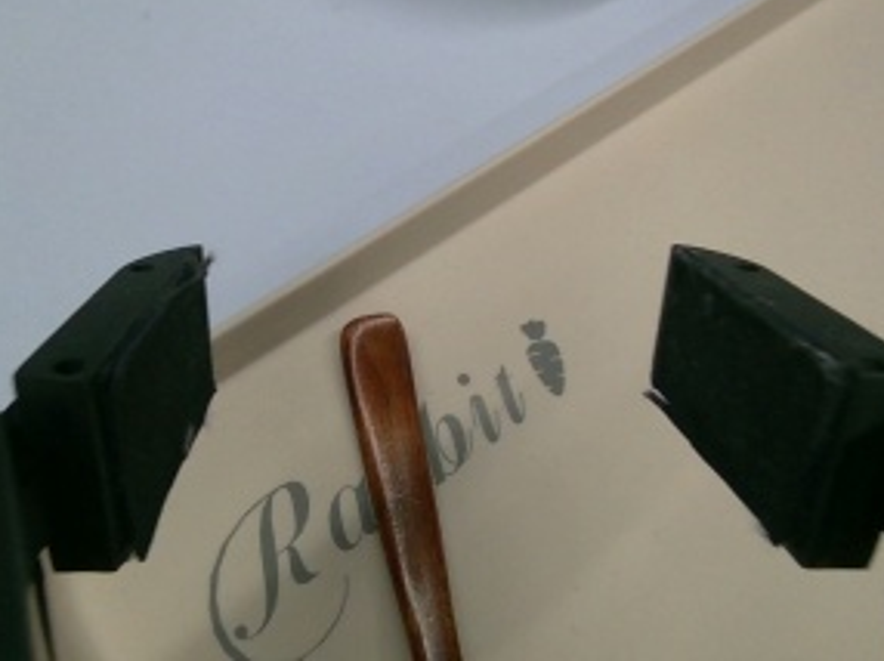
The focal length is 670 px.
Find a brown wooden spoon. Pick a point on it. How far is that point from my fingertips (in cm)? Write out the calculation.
Where the fingertips would meet: at (449, 302), depth: about 11.2 cm
Brown wooden spoon: at (372, 344), depth: about 16.6 cm
Ahead = object depth - fingertip depth = 16.6 - 11.2 = 5.4 cm
Right of the fingertips: about -1.4 cm
Down from the fingertips: about 1.1 cm
Straight-line distance = sqrt(ahead^2 + right^2 + down^2) = sqrt(5.4^2 + (-1.4)^2 + 1.1^2) = 5.7 cm
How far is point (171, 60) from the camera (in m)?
0.21
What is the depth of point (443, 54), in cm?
21.8
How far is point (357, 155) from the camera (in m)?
0.20
